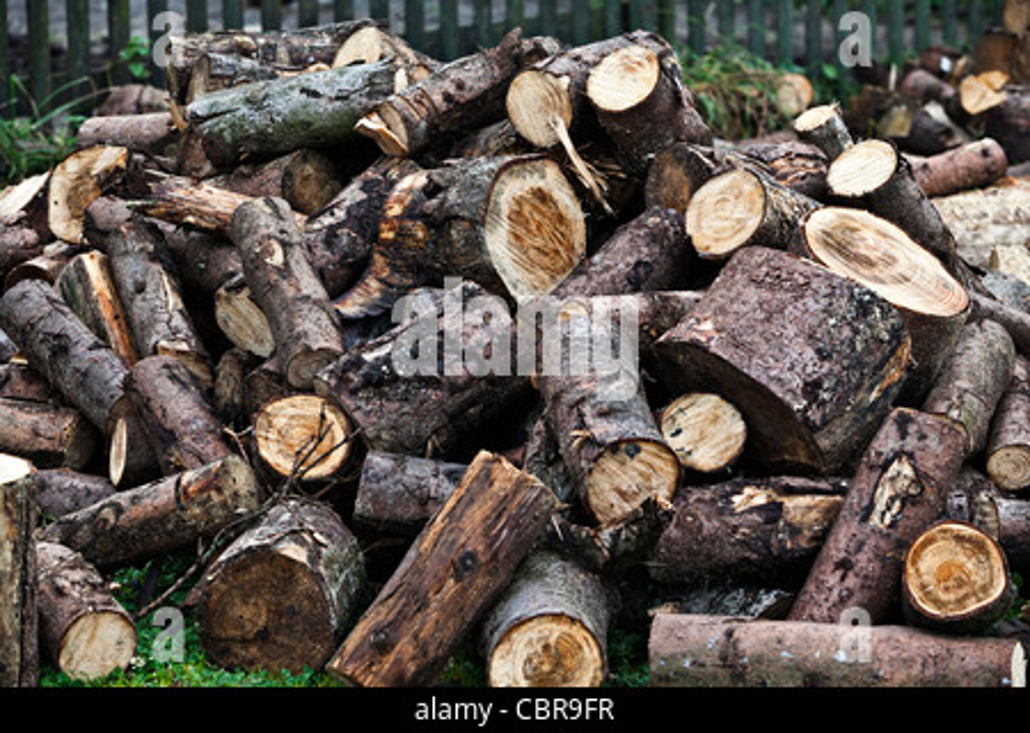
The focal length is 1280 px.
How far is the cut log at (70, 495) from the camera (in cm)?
480.9
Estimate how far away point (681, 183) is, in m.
5.195
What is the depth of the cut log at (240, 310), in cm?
510.2
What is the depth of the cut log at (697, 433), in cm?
419.5
